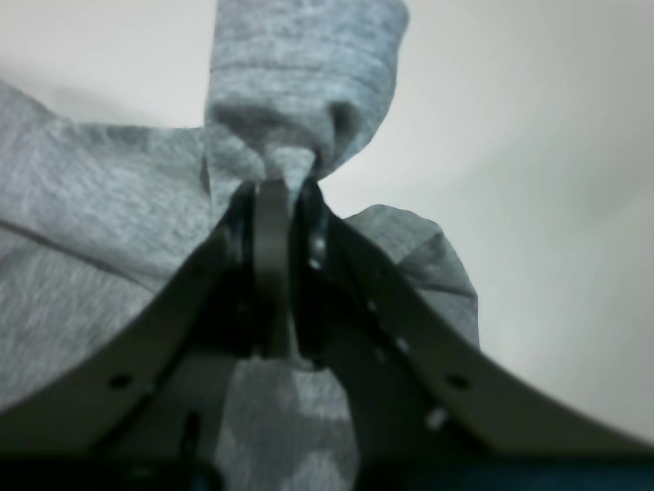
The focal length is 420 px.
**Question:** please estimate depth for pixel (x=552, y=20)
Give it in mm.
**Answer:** Somewhere near 235 millimetres.

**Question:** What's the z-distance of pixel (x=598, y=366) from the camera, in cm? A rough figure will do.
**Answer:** 25 centimetres, roughly.

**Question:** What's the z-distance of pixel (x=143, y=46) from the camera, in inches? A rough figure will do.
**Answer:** The camera is 8 inches from pixel (x=143, y=46).

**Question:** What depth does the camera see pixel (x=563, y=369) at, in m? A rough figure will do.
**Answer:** The depth is 0.25 metres.

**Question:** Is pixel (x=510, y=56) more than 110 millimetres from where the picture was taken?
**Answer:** yes

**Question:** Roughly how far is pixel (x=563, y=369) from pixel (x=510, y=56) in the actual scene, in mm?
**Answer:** Around 180 millimetres.

